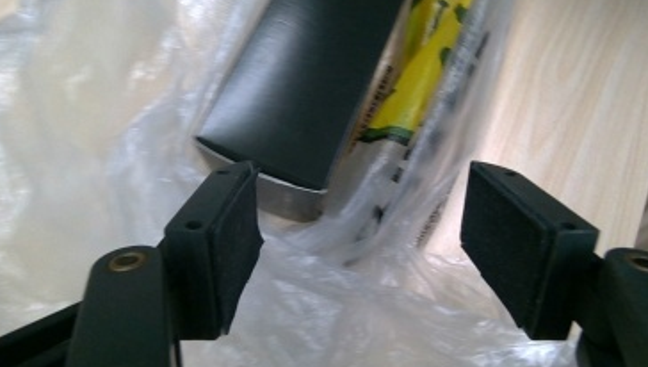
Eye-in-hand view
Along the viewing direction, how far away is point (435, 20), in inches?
7.1 in
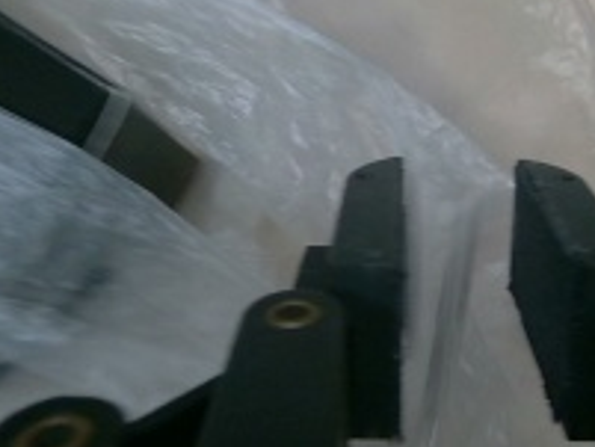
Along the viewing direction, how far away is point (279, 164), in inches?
4.8 in
